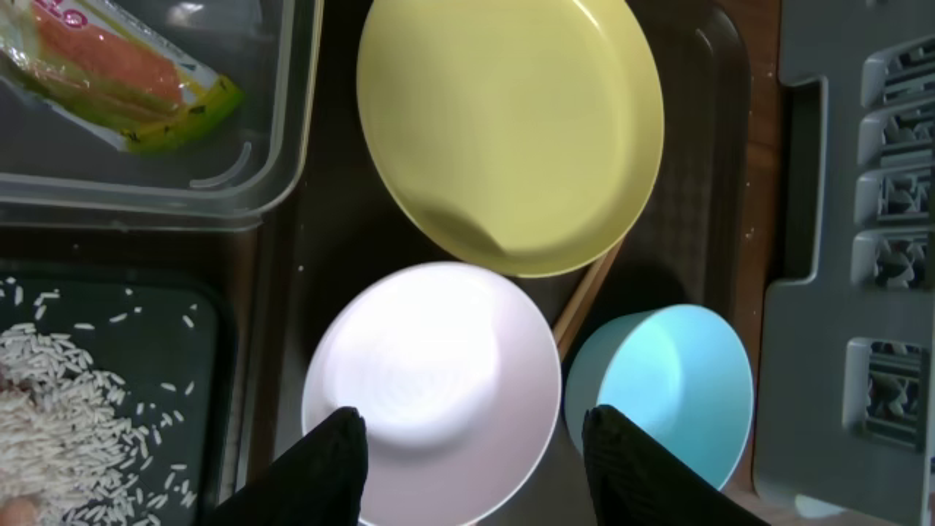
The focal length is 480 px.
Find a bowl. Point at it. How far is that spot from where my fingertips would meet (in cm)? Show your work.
Where the fingertips would meet: pixel (466, 431), depth ≈ 9.5 cm
Bowl: pixel (661, 366), depth ≈ 31.4 cm
Ahead = object depth - fingertip depth = 31.4 - 9.5 = 21.9 cm
Right of the fingertips ≈ 12.7 cm
Down from the fingertips ≈ 3.4 cm
Straight-line distance = √(ahead² + right² + down²) = √(21.9² + 12.7² + 3.4²) = 25.5 cm
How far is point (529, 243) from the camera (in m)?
0.272
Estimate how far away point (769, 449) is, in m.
0.350
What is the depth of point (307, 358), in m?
0.228
